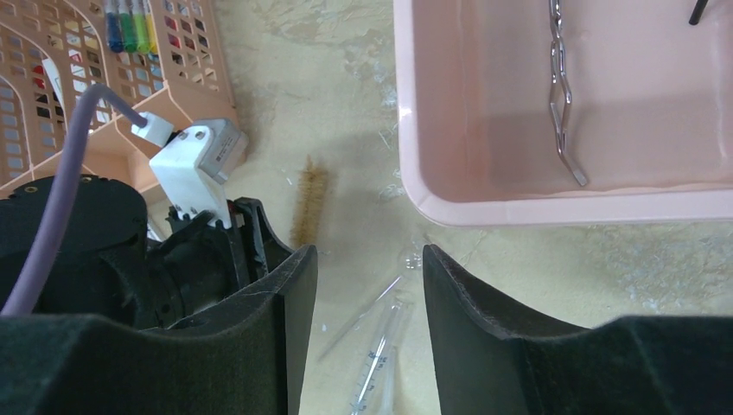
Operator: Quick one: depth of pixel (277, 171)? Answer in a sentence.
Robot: Seen from the camera, pixel (277, 171) lies at a depth of 407 mm.
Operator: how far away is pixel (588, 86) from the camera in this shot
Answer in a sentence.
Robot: Pixel (588, 86) lies at roughly 288 mm from the camera.
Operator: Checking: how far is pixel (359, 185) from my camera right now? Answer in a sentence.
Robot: The depth of pixel (359, 185) is 368 mm.
